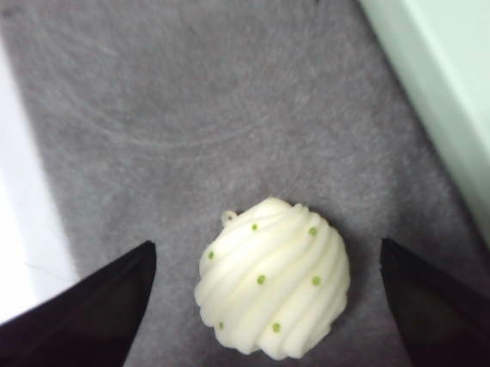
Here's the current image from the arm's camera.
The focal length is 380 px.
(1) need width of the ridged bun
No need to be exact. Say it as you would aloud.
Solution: five centimetres
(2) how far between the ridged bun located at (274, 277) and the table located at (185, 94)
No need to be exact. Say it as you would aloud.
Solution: nine centimetres
